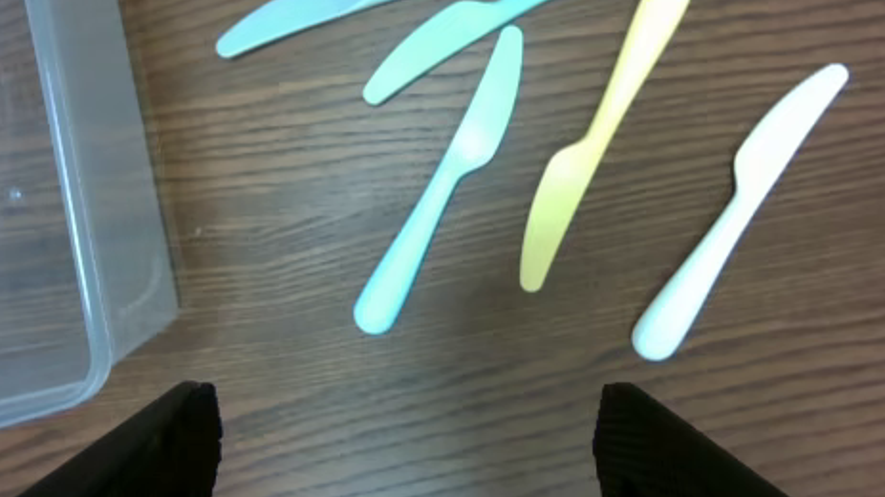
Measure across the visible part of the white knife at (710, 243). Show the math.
Actual size ≈ 16.7 cm
Edge pixels: (641, 354), (821, 69)
Apparent size = √((821 − 641)² + (354 − 69)²) = 337 px
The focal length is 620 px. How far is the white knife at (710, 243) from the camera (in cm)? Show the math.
Depth = focal length × actual size ÷ apparent size = 620 × 16.7 ÷ 337 = 30.7 cm
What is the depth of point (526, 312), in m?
0.321
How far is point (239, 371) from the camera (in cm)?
33.3
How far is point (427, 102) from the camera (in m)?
0.323
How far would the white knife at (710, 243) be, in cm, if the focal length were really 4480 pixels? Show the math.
Depth = focal length × actual size ÷ apparent size = 4480 × 16.7 ÷ 337 = 222.0 cm
